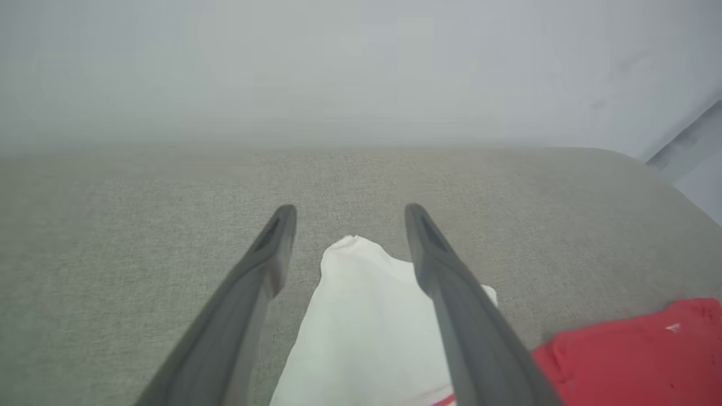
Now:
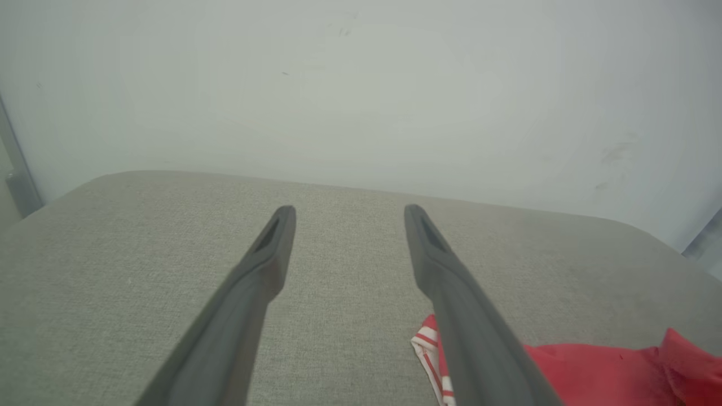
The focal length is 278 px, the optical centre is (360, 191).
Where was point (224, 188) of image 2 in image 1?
[55, 202]
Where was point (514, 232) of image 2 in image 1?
[540, 223]
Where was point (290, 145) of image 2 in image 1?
[190, 81]
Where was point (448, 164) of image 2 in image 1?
[435, 99]
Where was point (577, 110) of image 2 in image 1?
[611, 18]
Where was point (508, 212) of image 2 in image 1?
[523, 182]
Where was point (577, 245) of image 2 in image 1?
[612, 231]
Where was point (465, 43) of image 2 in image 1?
out of view
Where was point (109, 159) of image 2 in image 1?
out of view
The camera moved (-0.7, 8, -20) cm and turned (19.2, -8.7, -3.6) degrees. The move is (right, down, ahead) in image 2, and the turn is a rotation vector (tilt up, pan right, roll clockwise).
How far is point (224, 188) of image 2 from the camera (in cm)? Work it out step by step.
Same point in image 1: (55, 202)
Lens distortion: too large to triangulate
Depth: about 44.7 cm
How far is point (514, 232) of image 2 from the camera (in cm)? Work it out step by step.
Same point in image 1: (540, 223)
Lens distortion: small
Corrected for the turn = (540, 223) rotated by (-19.2, 8.7, 3.6) degrees = (629, 354)
Parallax in y = 354 - 232 = 122 px
Pixels from centre = 354 - 191 = 163 px
Depth = (focal length * move down - pixels from centre * move ahead) / parallax = (278 * 8 - 163 * (-20)) / 122 = (2224 - (-3260)) / 122 = 5484 / 122 = 45.0 cm
